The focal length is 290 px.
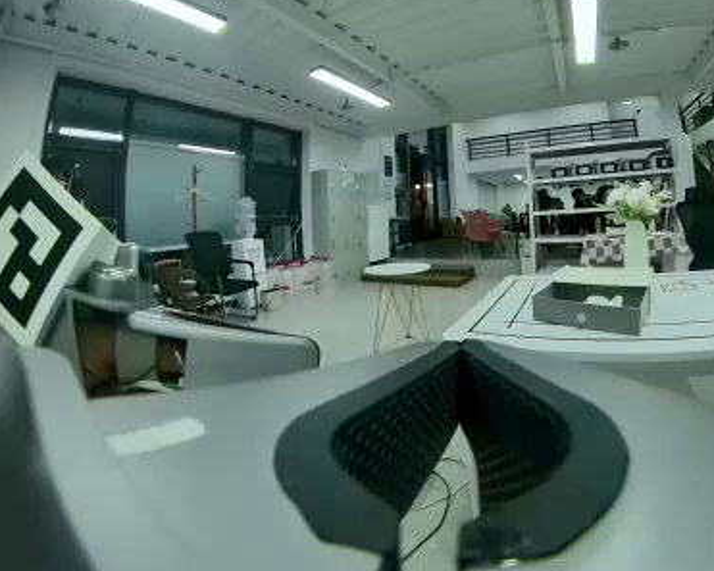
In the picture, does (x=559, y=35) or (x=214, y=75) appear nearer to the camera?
(x=559, y=35)

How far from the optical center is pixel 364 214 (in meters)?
4.867

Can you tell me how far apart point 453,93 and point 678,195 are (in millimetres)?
3419

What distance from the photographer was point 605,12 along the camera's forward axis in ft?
3.568

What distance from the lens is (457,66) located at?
2545 millimetres

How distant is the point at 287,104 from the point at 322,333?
3271 millimetres

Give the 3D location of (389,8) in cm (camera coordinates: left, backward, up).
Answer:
(-8.6, -171.1, 222.0)

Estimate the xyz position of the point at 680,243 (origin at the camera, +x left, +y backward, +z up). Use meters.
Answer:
(-2.336, -1.287, 0.131)

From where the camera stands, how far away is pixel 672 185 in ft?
6.359

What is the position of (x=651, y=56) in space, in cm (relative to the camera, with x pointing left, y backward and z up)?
(-311.4, -138.0, 239.5)

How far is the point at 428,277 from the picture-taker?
13.485 feet

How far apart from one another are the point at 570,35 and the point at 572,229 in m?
2.772

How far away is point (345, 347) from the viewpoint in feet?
8.437

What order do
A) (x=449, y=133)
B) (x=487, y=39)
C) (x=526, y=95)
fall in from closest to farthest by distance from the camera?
(x=487, y=39) < (x=526, y=95) < (x=449, y=133)

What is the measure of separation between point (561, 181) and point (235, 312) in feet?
13.813

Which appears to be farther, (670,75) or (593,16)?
(670,75)

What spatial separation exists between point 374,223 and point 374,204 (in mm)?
337

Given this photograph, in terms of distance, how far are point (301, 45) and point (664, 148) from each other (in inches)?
170.78

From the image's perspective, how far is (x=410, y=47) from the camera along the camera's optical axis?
89.79 inches

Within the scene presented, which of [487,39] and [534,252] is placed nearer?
[487,39]

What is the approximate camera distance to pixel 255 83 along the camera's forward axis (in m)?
3.303

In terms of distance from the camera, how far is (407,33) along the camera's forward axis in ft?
6.730

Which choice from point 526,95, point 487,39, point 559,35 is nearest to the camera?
point 559,35
